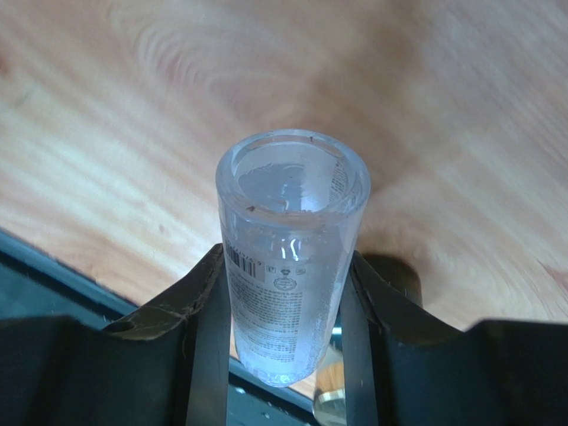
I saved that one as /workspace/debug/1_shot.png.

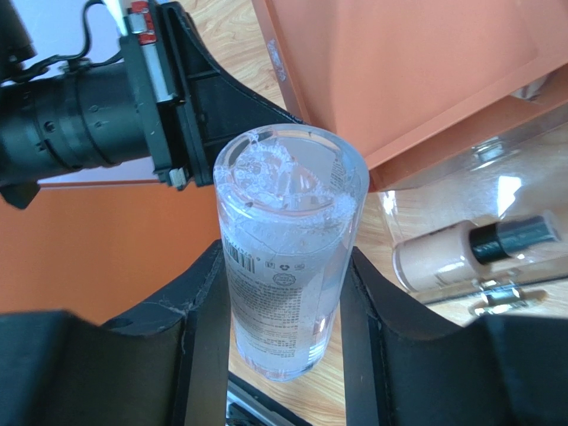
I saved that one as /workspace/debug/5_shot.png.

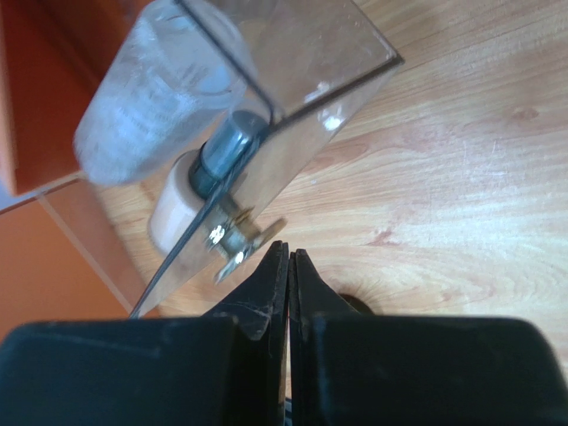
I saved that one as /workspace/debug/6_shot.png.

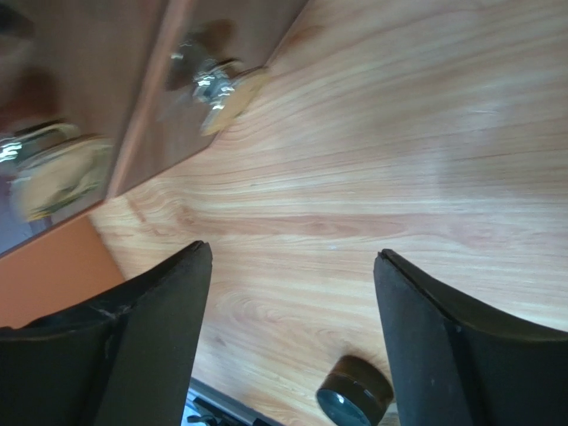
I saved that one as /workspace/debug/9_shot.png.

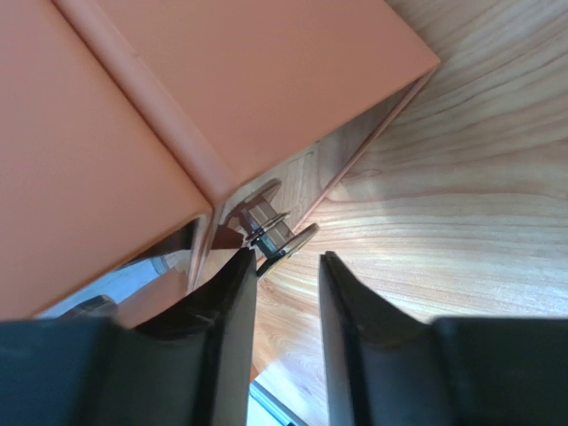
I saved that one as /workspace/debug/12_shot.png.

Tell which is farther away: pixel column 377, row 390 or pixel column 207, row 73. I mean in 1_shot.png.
My answer is pixel column 207, row 73.

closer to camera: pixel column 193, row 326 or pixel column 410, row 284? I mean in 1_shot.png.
Pixel column 193, row 326.

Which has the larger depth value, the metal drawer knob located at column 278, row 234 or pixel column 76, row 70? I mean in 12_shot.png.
My answer is the metal drawer knob located at column 278, row 234.

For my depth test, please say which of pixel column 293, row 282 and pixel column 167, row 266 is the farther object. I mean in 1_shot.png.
It would be pixel column 167, row 266.

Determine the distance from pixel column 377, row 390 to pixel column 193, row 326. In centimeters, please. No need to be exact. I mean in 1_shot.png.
Approximately 4cm.

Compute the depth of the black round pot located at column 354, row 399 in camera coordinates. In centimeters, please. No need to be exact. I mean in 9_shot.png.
Roughly 25cm.

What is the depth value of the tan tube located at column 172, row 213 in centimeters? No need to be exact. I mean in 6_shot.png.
16cm or so.

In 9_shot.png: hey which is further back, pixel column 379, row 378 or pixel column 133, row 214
The more distant is pixel column 133, row 214.

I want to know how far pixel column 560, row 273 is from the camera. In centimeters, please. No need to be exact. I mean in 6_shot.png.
19cm, roughly.

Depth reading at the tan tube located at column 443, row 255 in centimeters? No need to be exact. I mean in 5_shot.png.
Estimated at 23cm.

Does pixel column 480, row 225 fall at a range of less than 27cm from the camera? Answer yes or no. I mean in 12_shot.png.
yes

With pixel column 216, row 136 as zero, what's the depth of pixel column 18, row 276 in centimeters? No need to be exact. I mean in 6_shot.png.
32cm more distance.

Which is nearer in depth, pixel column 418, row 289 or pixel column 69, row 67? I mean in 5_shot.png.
Pixel column 69, row 67 is closer to the camera.

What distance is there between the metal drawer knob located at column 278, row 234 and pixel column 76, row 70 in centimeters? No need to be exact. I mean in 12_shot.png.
About 8cm apart.

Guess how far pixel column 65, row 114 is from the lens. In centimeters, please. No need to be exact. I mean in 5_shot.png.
It's 21cm away.

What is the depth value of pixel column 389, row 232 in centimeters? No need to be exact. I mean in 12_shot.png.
Looks like 16cm.

